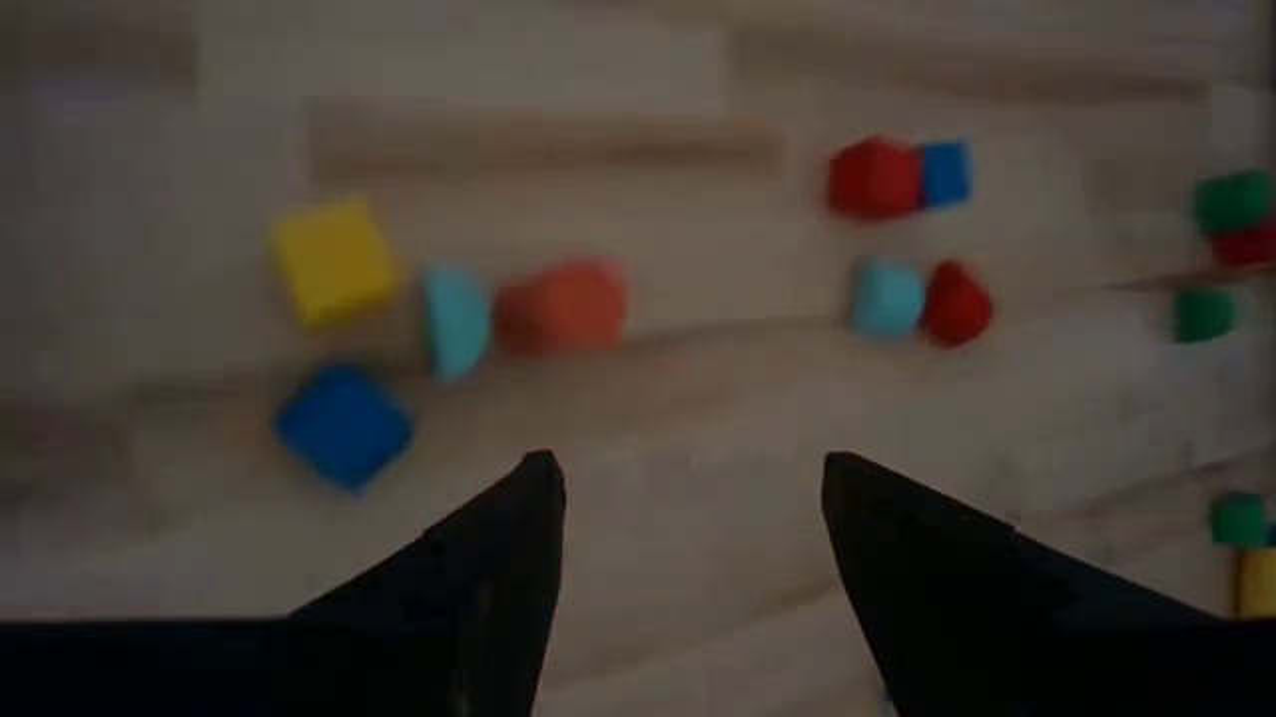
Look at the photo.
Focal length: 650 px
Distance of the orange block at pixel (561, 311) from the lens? The orange block at pixel (561, 311) sits about 0.197 m away.
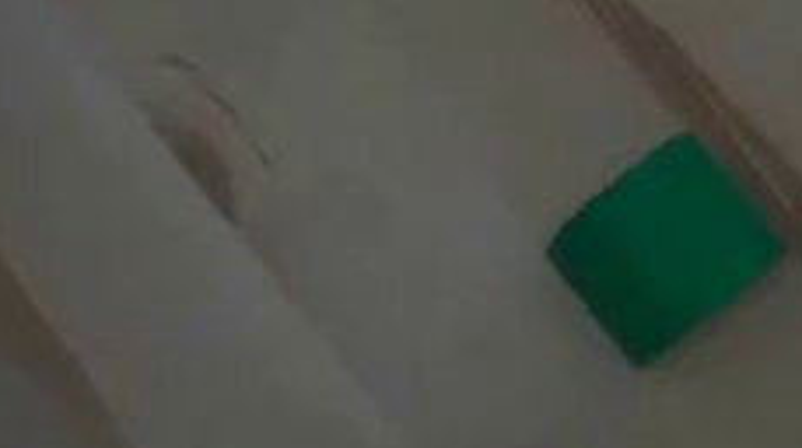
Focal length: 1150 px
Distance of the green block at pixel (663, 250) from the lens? The green block at pixel (663, 250) sits about 0.214 m away.
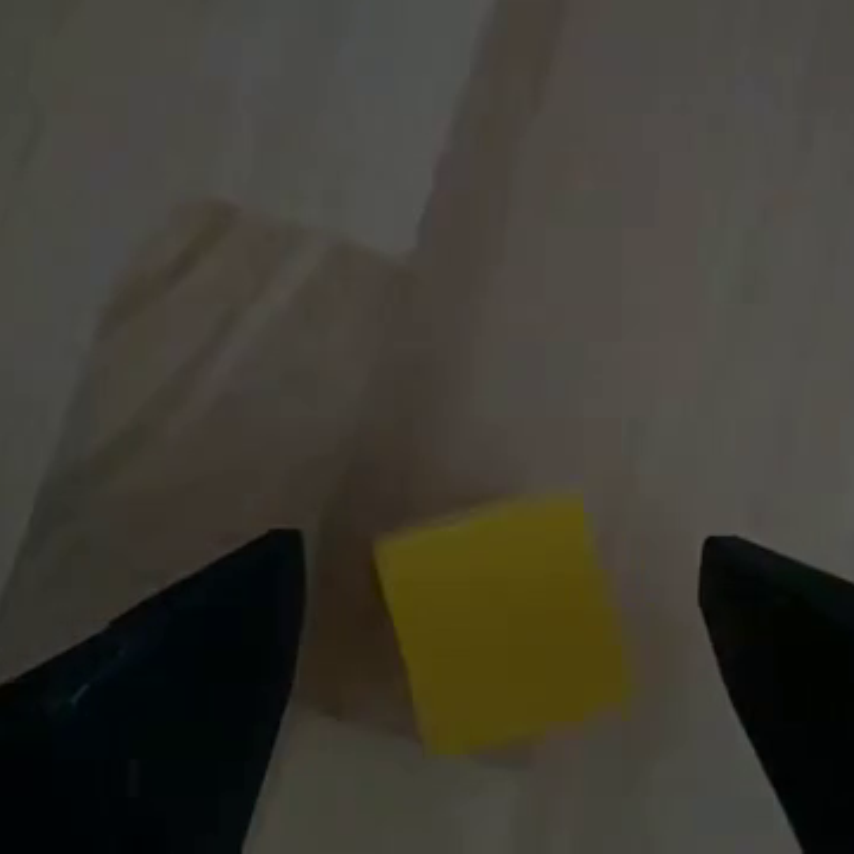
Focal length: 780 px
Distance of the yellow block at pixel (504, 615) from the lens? The yellow block at pixel (504, 615) sits about 0.102 m away.
